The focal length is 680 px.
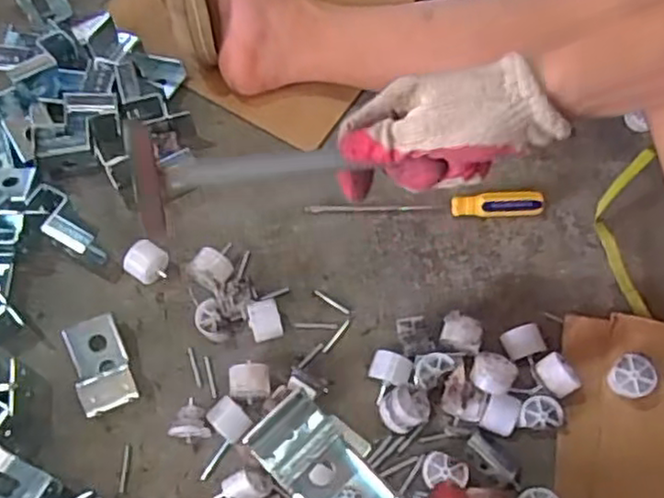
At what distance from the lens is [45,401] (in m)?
0.588

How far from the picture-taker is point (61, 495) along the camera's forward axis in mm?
551

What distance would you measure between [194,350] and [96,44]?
1.106ft

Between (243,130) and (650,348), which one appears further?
(243,130)

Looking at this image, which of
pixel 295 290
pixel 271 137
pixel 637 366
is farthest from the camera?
pixel 271 137

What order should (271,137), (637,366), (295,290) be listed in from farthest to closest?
(271,137) > (295,290) > (637,366)

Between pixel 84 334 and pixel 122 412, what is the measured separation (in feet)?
0.249

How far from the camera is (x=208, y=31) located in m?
0.672

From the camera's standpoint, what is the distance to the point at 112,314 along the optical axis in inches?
23.76

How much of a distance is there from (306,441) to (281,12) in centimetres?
44.9

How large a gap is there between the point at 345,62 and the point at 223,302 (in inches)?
10.81

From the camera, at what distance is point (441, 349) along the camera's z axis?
1.940 feet

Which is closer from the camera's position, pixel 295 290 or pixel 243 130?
pixel 295 290

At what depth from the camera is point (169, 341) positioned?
60.9 centimetres

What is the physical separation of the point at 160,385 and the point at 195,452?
6.6 cm

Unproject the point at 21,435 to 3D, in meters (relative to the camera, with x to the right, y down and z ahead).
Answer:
(-0.265, 0.159, 0.574)

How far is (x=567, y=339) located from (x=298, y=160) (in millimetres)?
319

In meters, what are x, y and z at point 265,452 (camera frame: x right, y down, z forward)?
(-0.038, 0.116, 0.387)

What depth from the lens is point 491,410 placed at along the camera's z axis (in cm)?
57.2

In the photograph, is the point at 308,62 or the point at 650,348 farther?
the point at 308,62

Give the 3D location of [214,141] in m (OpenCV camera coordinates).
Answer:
(-0.123, -0.113, 0.702)

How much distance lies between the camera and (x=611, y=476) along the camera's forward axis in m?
0.568

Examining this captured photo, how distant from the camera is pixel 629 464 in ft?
1.868
